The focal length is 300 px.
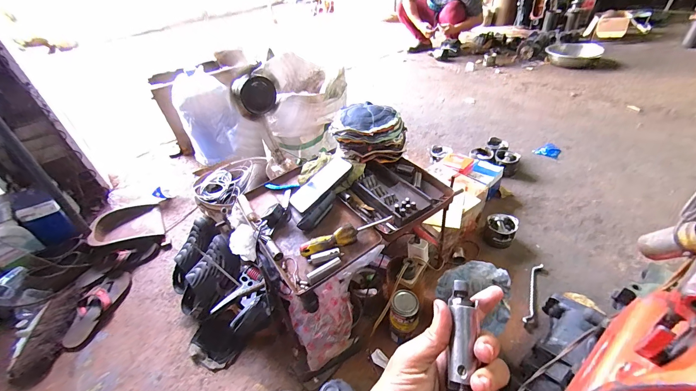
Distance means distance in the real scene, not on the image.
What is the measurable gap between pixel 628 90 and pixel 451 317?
89.20 inches

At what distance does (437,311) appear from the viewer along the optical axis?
9.98 inches

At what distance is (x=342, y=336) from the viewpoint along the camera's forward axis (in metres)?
0.75

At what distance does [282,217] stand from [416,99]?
5.076ft

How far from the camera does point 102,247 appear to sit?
1.19 metres

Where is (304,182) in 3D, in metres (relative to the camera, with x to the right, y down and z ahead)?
(-0.110, -0.033, 0.777)

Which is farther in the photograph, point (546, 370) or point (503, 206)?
point (503, 206)

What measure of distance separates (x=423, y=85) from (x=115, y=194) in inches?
74.77

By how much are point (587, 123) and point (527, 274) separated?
1106mm

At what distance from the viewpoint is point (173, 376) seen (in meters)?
0.82

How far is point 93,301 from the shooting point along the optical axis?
1010 mm

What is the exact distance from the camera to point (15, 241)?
3.884ft

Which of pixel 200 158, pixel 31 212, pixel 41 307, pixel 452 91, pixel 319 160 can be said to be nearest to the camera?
pixel 319 160

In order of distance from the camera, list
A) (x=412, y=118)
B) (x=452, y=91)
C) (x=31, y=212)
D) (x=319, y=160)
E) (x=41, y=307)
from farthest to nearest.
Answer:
(x=452, y=91), (x=412, y=118), (x=31, y=212), (x=41, y=307), (x=319, y=160)

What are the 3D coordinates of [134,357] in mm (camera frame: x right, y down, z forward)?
(-612, 463, 874)

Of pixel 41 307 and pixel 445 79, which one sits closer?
pixel 41 307

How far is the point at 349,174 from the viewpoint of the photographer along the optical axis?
0.73 meters

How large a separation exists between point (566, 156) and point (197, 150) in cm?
175.5

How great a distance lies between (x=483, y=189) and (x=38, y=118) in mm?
1801

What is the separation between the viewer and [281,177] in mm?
848

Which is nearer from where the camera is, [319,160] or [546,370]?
[546,370]

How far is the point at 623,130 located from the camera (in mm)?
1469

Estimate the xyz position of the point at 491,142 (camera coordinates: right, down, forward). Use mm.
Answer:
(651, -240, 1376)
